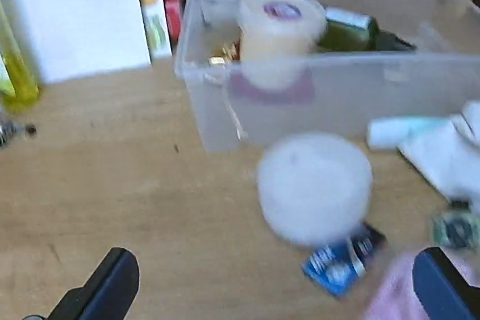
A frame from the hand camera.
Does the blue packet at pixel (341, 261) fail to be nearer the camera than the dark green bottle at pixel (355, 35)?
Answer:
No.
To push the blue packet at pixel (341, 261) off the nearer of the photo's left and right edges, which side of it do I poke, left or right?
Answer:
Left.
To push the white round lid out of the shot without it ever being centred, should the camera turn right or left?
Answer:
Left.
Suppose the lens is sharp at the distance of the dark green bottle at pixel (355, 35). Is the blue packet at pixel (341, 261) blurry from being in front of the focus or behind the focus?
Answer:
In front of the focus.
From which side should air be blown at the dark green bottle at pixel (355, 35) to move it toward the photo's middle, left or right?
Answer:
Right.
